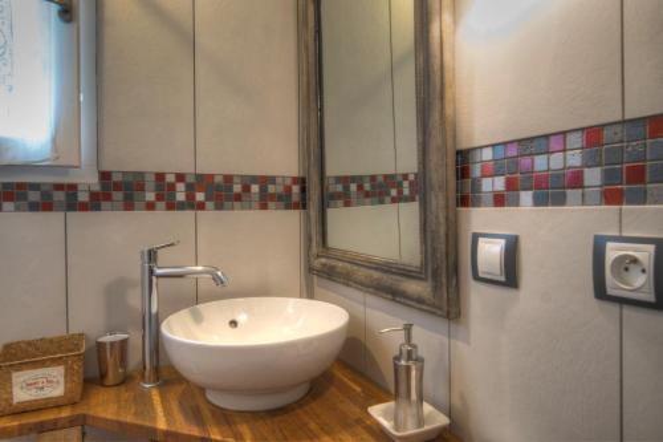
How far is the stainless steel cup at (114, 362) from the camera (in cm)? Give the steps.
Endpoints: (112, 333), (112, 386)
Actual size ≈ 13.3 cm
Apparent size = 386 - 333 = 53 px
Focal length ≈ 410 px
Distance from the camera = focal length · actual size / apparent size = 410 · 13.3 / 53 = 102.9 cm
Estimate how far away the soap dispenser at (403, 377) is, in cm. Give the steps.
Endpoints: (399, 327), (414, 429)
Actual size ≈ 18.0 cm
Apparent size = √((414 - 399)² + (429 - 327)²) = 103 px
Distance from the camera = focal length · actual size / apparent size = 410 · 18.0 / 103 = 71.7 cm
